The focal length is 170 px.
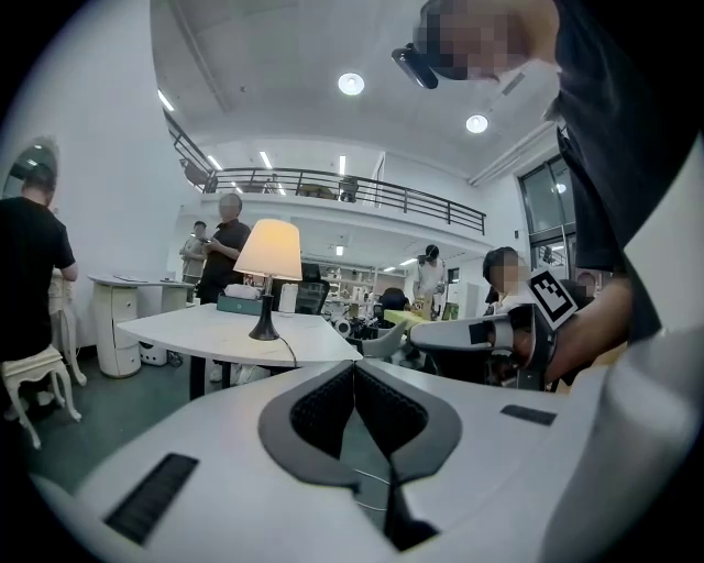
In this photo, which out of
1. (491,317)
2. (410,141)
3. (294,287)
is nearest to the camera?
(491,317)

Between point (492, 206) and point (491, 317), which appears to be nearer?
point (491, 317)

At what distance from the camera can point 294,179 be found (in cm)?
353.5

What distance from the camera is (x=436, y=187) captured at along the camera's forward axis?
3825 mm

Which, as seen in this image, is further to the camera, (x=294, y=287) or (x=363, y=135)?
(x=363, y=135)

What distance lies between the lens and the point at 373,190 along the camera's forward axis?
12.206 feet

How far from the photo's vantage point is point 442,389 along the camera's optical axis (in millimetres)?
63

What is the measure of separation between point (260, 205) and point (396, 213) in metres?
3.040

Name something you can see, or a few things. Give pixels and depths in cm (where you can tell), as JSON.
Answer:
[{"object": "table lamp", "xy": [270, 264], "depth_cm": 41.8}, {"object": "white table", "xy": [210, 331], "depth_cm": 40.8}, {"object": "dark cord", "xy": [288, 346]}]

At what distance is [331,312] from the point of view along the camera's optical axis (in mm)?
3125

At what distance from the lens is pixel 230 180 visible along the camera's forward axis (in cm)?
328.3

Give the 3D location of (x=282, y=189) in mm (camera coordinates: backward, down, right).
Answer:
(-3224, -2017, -1533)

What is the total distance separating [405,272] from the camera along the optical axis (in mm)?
4918

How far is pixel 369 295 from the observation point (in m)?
3.643

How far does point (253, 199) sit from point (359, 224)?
2397 millimetres

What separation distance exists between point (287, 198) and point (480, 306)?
18.079 ft

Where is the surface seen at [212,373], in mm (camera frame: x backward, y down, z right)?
(-1172, 869, -1309)

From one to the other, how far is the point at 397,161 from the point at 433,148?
3.543 ft
